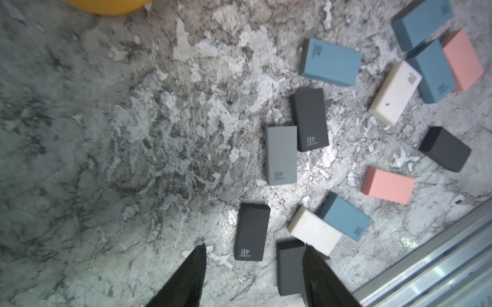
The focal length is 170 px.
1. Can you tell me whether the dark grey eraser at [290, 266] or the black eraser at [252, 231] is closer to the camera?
The dark grey eraser.
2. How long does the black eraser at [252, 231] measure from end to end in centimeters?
Approx. 4.6 centimetres.
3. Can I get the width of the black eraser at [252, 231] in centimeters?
Approx. 2.5 centimetres.
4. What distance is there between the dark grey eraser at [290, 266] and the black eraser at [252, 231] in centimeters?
Approx. 6.3 centimetres.
